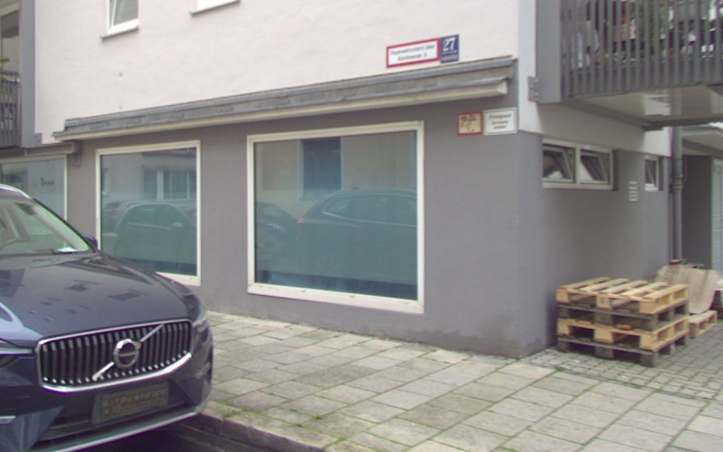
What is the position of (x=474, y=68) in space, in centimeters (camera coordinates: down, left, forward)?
(-135, -98, 606)

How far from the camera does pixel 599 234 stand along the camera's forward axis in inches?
298

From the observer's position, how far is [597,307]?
20.9 ft

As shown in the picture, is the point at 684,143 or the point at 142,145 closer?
the point at 142,145

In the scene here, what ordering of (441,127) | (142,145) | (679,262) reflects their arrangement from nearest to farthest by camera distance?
1. (441,127)
2. (142,145)
3. (679,262)

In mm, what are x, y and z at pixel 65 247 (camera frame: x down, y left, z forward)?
(155, 2196, 4908)

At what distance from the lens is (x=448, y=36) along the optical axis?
20.5 ft

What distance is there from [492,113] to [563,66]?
0.74 m

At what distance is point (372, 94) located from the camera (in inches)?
266

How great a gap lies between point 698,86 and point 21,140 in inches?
374

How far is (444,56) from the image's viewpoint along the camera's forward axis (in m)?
6.29

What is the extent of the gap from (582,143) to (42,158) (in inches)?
314

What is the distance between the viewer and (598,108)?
7.40 metres

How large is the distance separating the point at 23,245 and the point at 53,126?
5676mm

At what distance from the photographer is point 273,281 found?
785 cm

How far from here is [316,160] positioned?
756 cm

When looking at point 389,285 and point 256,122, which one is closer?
point 389,285

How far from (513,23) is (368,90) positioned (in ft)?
5.03

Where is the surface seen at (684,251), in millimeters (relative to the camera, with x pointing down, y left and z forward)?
(322, -4458, 10037)

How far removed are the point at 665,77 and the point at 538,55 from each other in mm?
1028

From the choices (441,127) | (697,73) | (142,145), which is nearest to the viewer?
(697,73)

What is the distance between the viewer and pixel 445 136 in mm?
6339

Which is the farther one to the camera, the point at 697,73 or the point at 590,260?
the point at 590,260
